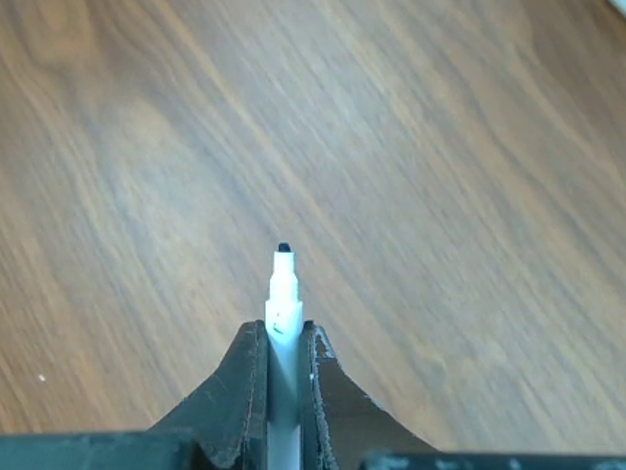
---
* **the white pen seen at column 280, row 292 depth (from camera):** 5in
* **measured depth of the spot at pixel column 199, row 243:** 12in
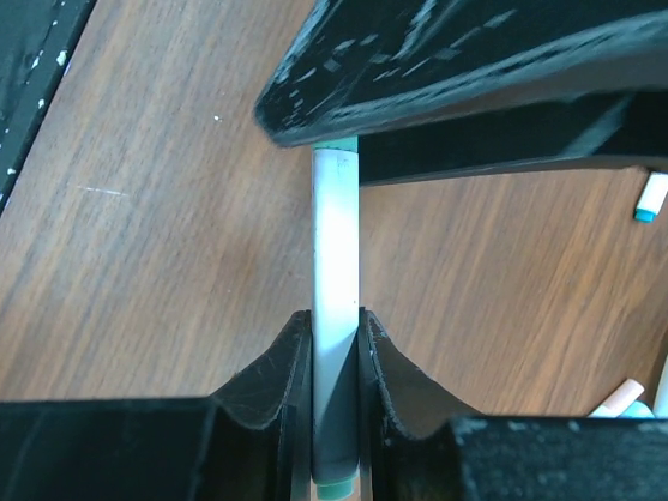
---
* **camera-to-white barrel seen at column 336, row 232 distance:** 5in
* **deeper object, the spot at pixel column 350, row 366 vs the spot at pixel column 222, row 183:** the spot at pixel column 222, row 183
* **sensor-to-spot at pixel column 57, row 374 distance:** 9in
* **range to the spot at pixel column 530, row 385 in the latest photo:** 12in
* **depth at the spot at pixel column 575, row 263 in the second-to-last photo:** 11in
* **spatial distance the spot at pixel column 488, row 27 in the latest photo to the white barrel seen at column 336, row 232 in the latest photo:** 2in
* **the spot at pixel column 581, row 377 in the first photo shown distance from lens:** 10in
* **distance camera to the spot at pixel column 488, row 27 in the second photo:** 3in
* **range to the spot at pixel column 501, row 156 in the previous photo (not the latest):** 11in
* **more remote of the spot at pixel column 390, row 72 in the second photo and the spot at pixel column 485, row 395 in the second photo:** the spot at pixel column 485, row 395 in the second photo
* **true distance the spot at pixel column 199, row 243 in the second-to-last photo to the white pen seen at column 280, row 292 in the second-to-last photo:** 7in
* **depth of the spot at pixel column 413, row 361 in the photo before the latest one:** 11in
